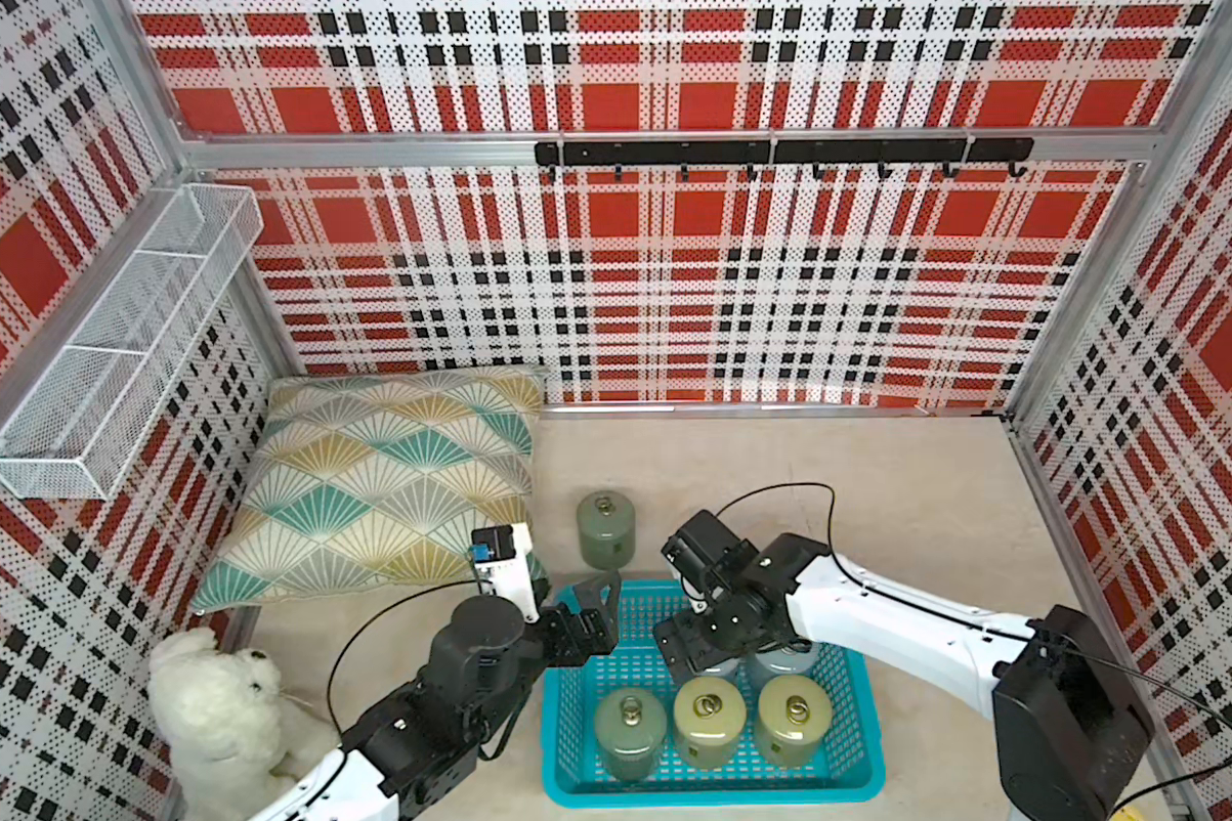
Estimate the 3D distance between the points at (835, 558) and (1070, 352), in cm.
76.8
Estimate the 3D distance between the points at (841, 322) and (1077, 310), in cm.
33.1
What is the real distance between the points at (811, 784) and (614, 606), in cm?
35.1
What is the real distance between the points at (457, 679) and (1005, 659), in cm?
38.0
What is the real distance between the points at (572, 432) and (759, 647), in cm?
58.1
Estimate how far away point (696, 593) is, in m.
0.721
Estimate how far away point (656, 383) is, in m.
1.274
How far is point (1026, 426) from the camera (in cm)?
125.8
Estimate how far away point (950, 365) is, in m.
1.228
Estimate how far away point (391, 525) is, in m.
0.913
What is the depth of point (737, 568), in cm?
69.9
